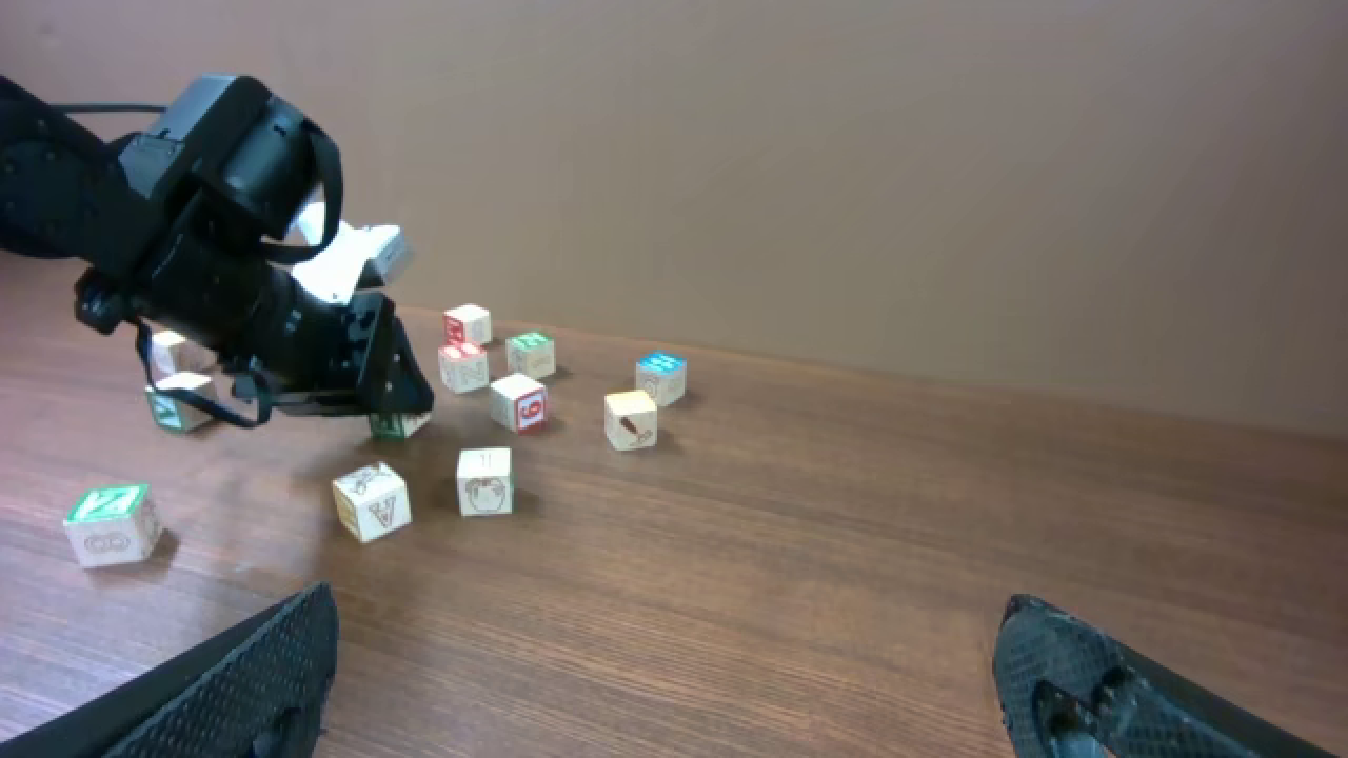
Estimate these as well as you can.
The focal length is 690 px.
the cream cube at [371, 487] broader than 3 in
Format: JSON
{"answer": false}
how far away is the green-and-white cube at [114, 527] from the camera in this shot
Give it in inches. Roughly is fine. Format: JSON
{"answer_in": 14}
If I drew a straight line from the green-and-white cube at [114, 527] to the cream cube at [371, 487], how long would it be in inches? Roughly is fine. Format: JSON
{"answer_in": 5}
